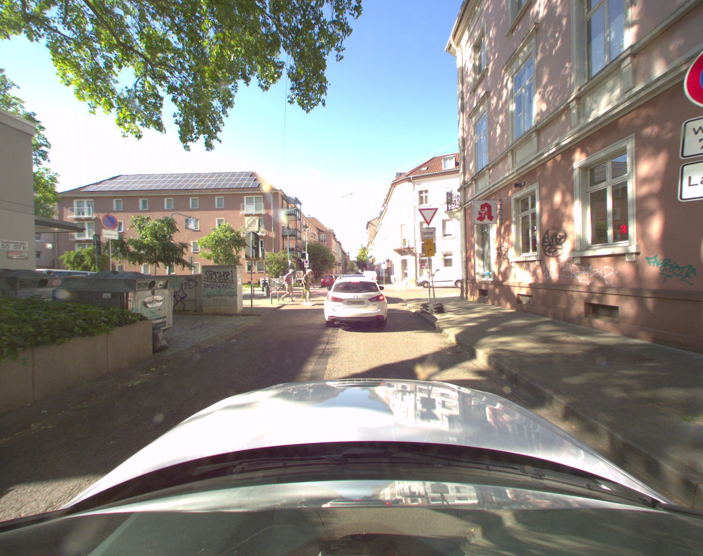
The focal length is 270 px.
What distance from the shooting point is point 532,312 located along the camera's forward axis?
25.2 ft

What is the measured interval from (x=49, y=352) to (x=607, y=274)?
9.40 meters

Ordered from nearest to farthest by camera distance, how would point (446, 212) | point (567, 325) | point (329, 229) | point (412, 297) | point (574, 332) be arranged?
point (574, 332) < point (567, 325) < point (446, 212) < point (412, 297) < point (329, 229)

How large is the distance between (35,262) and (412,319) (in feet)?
47.6

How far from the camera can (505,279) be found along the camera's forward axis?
9.20m

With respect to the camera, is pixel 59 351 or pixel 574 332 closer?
pixel 59 351

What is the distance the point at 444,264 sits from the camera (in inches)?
1176

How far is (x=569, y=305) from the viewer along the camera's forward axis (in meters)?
6.32

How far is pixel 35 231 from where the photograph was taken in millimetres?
10906

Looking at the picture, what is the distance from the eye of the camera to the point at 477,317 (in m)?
7.96

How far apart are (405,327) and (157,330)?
5968mm

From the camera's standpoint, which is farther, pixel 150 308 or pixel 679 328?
pixel 150 308

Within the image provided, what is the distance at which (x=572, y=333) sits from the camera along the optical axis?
532cm

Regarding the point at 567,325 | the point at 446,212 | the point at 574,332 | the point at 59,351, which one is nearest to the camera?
the point at 59,351

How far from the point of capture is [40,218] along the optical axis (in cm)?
1122

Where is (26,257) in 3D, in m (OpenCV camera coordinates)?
(-12.23, -0.78, 10.57)

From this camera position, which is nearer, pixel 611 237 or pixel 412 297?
pixel 611 237

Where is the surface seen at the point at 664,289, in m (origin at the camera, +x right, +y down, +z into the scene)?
(5.07, 0.18, 4.32)

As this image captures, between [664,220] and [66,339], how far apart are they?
9.26m

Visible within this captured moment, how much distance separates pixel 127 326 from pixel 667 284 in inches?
361

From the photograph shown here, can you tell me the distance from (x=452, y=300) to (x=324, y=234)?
61142 millimetres

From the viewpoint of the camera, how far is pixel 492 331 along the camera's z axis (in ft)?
20.0

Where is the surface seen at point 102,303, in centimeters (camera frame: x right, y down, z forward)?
(-500, 49, 560)
